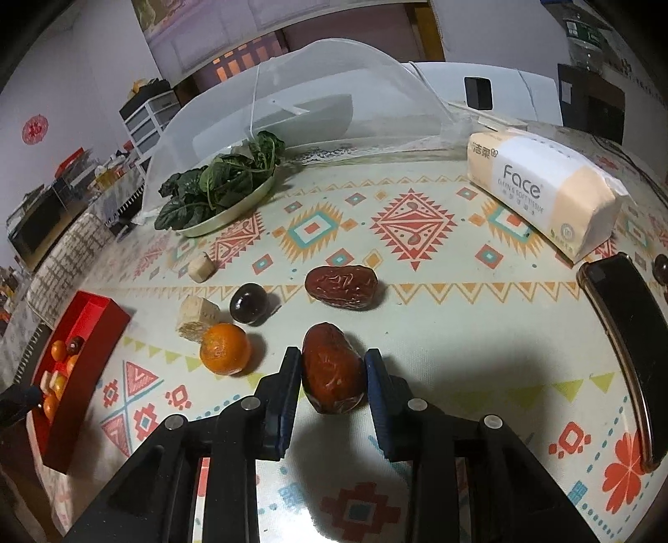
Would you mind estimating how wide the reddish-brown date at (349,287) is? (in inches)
Approximately 1.0 in.
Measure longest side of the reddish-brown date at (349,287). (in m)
It comes to about 0.044 m.
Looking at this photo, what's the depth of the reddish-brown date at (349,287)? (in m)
It's roughly 0.144 m from the lens.
